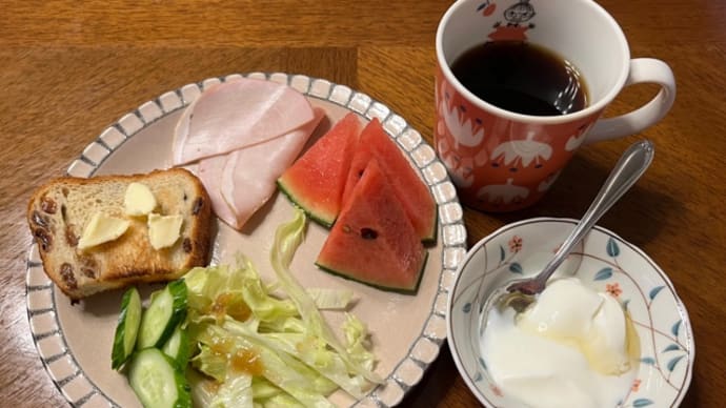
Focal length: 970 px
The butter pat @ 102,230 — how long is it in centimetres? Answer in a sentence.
The real-world length of the butter pat @ 102,230 comes to approximately 2.8cm.
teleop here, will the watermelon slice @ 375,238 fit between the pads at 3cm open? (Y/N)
N.
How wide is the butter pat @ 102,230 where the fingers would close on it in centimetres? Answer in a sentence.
The butter pat @ 102,230 is roughly 1.6cm across.
